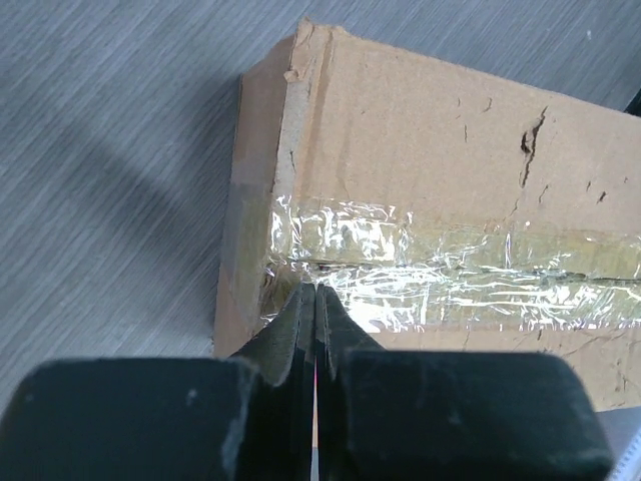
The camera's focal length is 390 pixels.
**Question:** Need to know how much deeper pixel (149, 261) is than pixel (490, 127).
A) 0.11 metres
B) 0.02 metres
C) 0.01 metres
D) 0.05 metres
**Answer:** D)

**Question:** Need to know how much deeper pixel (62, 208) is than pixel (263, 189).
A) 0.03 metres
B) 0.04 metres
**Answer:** B)

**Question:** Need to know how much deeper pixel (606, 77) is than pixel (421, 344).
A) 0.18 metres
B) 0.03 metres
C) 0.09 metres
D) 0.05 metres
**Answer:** A)

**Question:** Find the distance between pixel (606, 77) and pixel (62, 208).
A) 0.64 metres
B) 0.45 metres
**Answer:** B)

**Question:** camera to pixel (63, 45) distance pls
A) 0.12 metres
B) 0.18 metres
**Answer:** B)

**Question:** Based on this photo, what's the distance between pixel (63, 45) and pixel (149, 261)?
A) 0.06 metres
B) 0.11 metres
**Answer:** B)

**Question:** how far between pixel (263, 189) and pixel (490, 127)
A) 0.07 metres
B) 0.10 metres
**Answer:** B)

